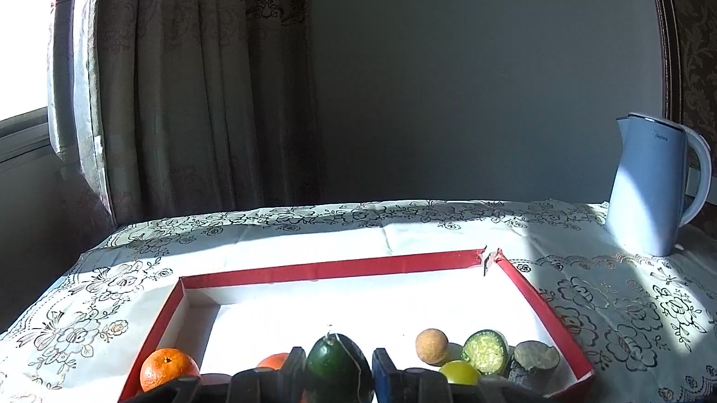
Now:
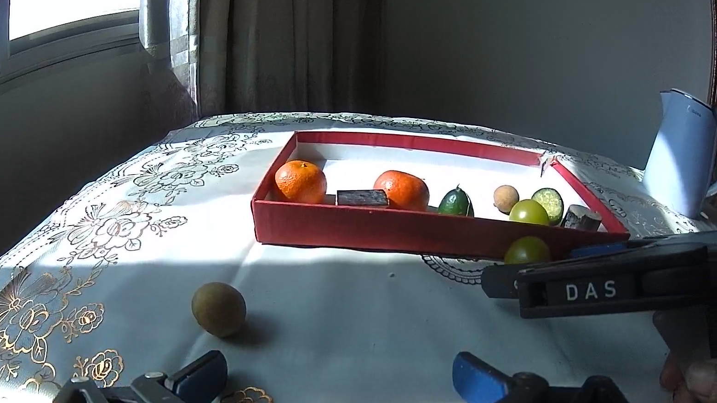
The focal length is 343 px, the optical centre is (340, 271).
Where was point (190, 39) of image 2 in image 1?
[96, 141]
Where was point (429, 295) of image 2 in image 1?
out of view
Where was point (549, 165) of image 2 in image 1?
[492, 261]
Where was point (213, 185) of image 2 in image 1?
[100, 356]
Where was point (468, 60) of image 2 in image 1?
[403, 110]
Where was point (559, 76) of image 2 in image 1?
[501, 111]
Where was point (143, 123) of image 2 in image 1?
[65, 234]
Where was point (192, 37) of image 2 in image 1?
[97, 138]
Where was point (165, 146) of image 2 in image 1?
[72, 279]
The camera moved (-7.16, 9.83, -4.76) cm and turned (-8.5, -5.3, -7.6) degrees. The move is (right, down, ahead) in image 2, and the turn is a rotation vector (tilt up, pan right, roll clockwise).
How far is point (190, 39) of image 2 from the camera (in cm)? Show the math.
Same point in image 1: (96, 141)
Lens distortion: too large to triangulate
Estimated depth ~ 53.5 cm
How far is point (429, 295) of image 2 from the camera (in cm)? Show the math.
Same point in image 1: out of view, so can't triangulate
Estimated depth ~ 20.2 cm
